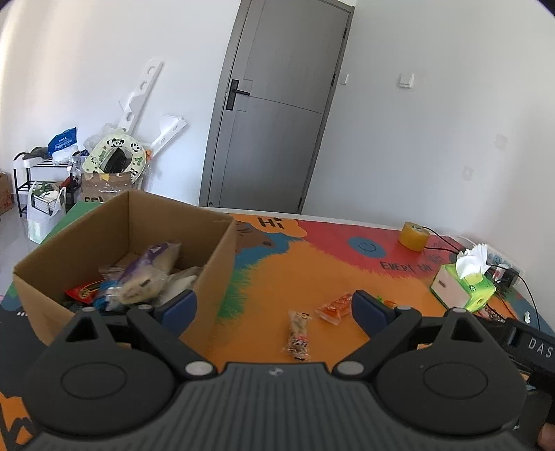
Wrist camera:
1. So how far away from us is pixel (350, 102) in this picture, in m? Use a full sentence.
The camera is separated from pixel (350, 102) by 1.6 metres.
2. What's the as-the-crow-flies distance from pixel (154, 51) to pixel (123, 189), in m? Use a full sentence.
The actual distance between pixel (154, 51) and pixel (123, 189) is close to 1.0 metres.
3. Which is more close to camera, pixel (154, 51) or pixel (380, 308)? Use a full sentence.
Out of pixel (154, 51) and pixel (380, 308), closest to the camera is pixel (380, 308).
4. Does pixel (123, 189) or pixel (459, 172) sit farther from the camera? Use a full sentence.
In terms of distance to the camera, between pixel (123, 189) and pixel (459, 172) the larger belongs to pixel (123, 189).
5. Distance of pixel (188, 51) from the lens, in m? Use a full sentence.
The estimated depth of pixel (188, 51) from the camera is 1.4 metres.
